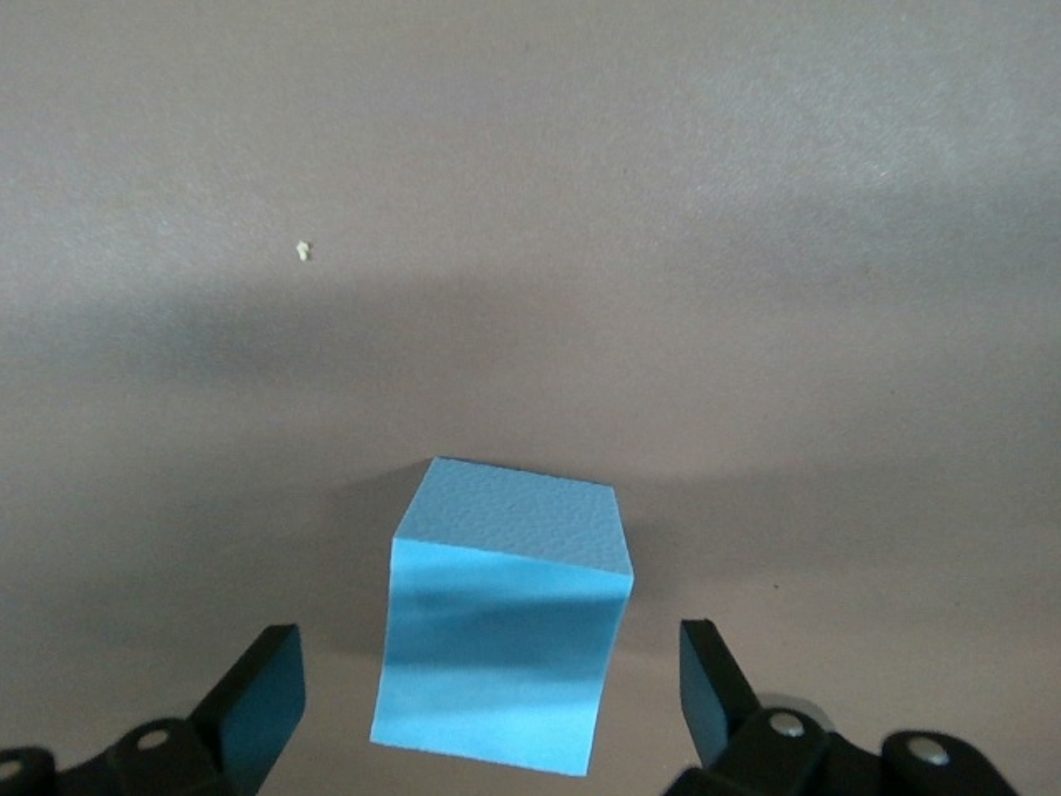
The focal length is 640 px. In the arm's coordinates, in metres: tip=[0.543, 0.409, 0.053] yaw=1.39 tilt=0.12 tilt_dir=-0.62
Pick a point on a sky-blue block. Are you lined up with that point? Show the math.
Sky-blue block: pixel (509, 563)
Spot straight below the gripper: (492, 634)
Offset right in the picture ≈ 0.005 m
Offset up in the picture ≈ 0.022 m
Picture right, in the arm's axes = (cos(yaw), sin(yaw)) = (cos(1.39), sin(1.39)) = (0.180, 0.984)
Picture up, in the arm's axes = (-sin(yaw), cos(yaw)) = (-0.984, 0.180)
Move = offset right · picture right + offset up · picture up = 0.005 · (0.180, 0.984) + 0.022 · (-0.984, 0.180) = (-0.021, 0.009) m
Target = tip + move = (0.543, 0.409) + (-0.021, 0.009) = (0.522, 0.418) m
Distance to move = √((-0.021)² + 0.009²) = 0.023 m
Lined up (within 0.02 m)? 0.023 ≥ 0.02, so no
